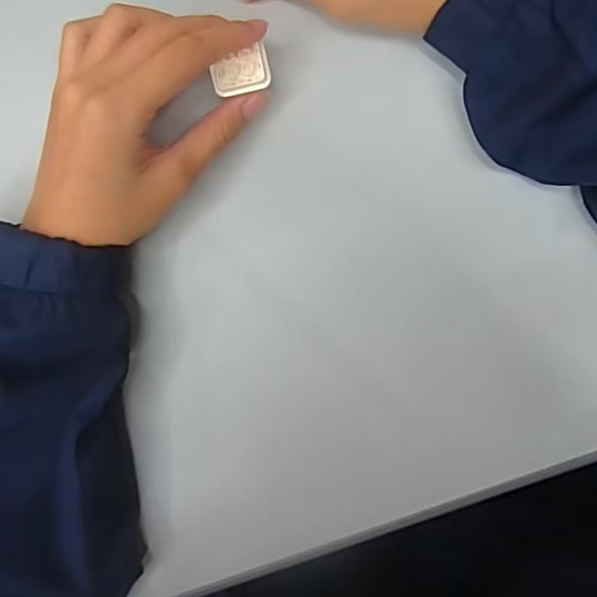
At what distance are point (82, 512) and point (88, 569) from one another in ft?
0.08

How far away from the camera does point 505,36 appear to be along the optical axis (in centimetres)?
23.7

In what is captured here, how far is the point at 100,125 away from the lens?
229 millimetres

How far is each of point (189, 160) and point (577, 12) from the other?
17.8 cm

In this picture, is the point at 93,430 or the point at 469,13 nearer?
the point at 469,13

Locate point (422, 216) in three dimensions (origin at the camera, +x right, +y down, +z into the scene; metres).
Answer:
(0.061, -0.043, 0.285)

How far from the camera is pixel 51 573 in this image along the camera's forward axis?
0.27 meters

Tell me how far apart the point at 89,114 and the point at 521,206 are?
0.673ft

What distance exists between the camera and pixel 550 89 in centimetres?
23.6

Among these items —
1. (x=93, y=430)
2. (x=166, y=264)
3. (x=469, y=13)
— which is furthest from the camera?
(x=166, y=264)

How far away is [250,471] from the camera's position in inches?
11.92

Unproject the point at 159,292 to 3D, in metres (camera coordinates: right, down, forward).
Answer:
(-0.073, -0.005, 0.302)

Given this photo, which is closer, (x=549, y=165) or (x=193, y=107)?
(x=549, y=165)

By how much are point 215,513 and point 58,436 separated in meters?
0.09

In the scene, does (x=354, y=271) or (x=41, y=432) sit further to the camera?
(x=354, y=271)

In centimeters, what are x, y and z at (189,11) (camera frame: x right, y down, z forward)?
(-6.1, -16.3, 29.8)

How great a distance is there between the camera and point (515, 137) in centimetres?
25.7

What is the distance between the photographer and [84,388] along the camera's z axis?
0.27 metres

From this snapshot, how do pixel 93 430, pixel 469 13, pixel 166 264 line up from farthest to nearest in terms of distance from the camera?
pixel 166 264 > pixel 93 430 > pixel 469 13

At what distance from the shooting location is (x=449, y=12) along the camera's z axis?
0.24m

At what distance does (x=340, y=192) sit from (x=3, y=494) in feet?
0.66

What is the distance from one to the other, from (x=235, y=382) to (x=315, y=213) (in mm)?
95

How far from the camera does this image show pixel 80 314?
26.4 centimetres
